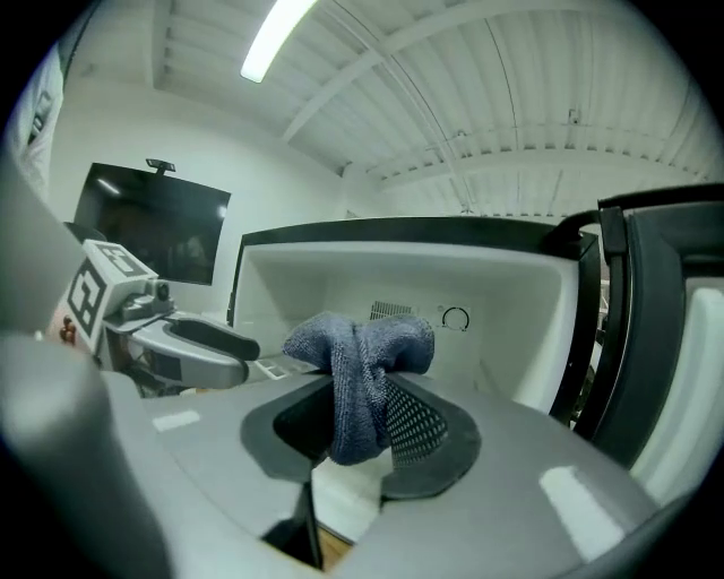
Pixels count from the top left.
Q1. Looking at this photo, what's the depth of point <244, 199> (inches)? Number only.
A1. 54.2

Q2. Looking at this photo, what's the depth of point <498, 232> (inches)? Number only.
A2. 3.5

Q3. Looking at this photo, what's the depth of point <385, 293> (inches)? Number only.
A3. 13.6

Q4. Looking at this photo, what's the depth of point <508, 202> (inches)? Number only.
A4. 83.4

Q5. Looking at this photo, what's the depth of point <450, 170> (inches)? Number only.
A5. 63.9

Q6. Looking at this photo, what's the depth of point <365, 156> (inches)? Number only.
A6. 78.8

